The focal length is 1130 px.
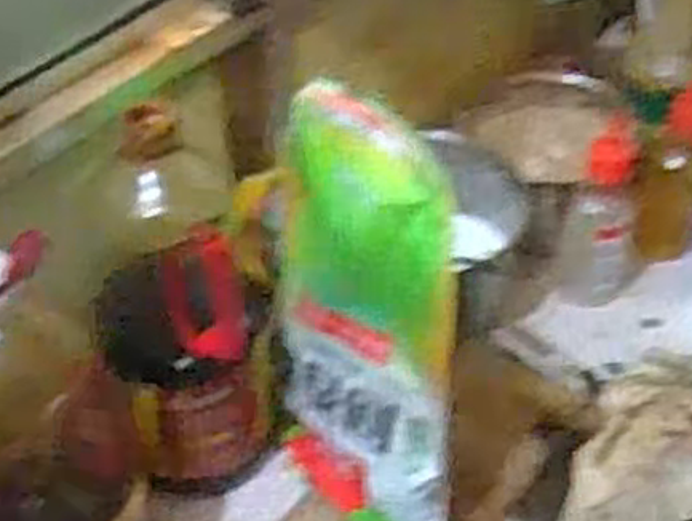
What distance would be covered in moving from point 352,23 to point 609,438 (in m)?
0.37

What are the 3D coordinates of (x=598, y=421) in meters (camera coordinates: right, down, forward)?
(0.176, 0.113, 0.803)

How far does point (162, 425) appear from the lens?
0.74 meters

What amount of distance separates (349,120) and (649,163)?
0.34 meters

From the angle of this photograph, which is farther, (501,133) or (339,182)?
(501,133)

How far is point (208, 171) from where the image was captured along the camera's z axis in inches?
31.64

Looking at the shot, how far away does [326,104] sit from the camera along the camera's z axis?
691 mm

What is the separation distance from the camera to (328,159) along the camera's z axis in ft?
2.33

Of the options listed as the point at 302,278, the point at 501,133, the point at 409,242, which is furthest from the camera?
the point at 501,133

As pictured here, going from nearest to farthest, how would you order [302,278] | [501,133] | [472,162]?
[302,278] < [472,162] < [501,133]

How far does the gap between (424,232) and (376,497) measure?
20.2 cm

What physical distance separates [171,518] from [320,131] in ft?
0.93

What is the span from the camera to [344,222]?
2.323ft

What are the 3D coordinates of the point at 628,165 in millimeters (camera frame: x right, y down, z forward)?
(215, -71, 891)

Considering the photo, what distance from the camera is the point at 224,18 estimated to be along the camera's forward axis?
726mm

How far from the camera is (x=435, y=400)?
67.3 centimetres

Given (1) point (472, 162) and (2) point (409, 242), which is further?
(1) point (472, 162)

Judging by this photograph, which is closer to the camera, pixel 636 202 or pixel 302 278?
pixel 302 278

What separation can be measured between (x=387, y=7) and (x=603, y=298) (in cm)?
28.9

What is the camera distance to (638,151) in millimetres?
896

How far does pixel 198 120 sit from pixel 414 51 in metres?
0.27

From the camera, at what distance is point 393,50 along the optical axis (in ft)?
3.16

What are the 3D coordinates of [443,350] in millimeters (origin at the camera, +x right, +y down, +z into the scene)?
(55, 52, 649)
